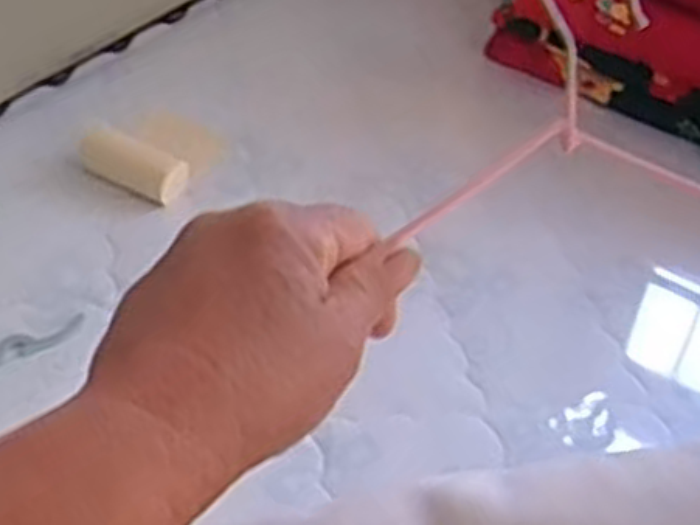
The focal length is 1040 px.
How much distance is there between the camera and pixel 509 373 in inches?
43.63

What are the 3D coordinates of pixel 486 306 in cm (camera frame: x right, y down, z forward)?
(15.4, 4.8, 118.5)

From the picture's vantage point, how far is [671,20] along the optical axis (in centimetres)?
134.7

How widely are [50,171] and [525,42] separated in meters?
0.684

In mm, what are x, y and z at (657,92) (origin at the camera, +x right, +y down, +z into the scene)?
(428, -236, 1424)

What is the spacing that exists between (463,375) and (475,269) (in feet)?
0.547

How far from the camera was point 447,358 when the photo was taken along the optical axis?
3.637 feet

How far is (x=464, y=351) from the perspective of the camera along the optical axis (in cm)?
112.1

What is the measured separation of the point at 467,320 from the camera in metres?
1.160

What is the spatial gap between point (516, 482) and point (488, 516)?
0.86 inches

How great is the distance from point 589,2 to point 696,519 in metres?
1.165

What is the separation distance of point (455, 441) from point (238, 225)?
0.775 meters

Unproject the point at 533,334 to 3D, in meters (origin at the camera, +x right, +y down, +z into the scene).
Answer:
(0.203, 0.078, 1.166)

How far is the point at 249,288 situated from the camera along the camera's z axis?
0.277 metres

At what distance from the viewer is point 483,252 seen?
1.226 metres

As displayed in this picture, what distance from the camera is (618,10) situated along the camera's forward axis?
4.480ft

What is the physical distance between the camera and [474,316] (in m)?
1.169
